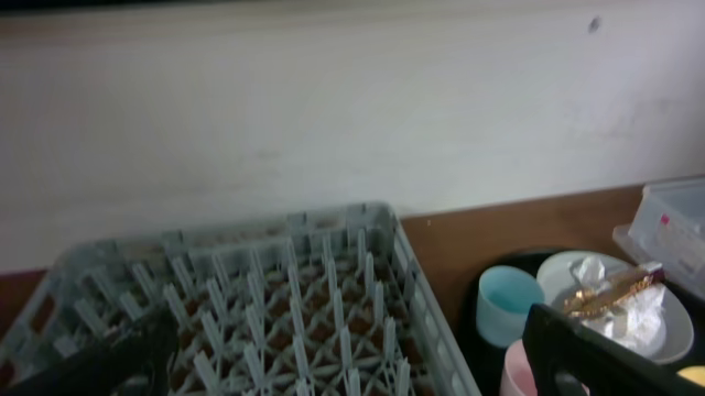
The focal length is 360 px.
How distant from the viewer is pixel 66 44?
46.2cm

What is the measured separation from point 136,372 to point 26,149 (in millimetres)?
629

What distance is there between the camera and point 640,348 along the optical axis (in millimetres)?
461

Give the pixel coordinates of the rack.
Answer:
(288,297)

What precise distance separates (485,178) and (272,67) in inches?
17.30

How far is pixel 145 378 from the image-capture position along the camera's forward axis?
0.083 metres

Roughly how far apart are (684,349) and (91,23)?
0.866 meters

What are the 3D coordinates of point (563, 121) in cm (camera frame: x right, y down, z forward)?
(38.5, -14.2, 65.0)

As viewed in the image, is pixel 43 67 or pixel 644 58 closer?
pixel 43 67

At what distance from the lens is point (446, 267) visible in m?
0.594

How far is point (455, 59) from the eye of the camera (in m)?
0.556

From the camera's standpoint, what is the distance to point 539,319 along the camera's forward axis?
0.088 metres

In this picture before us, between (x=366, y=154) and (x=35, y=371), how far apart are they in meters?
0.523

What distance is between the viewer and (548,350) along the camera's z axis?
3.31 inches

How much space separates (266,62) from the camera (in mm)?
514

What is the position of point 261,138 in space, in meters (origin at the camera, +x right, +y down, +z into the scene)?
(-0.147, -0.098, 0.574)

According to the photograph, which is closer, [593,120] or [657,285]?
[657,285]

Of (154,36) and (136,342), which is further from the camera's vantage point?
(154,36)
